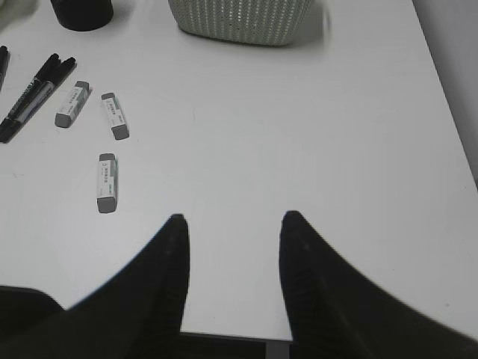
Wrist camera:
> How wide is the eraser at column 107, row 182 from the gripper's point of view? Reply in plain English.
About 0.7 inches.
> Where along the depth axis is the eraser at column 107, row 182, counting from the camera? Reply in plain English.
13.9 inches from the camera.
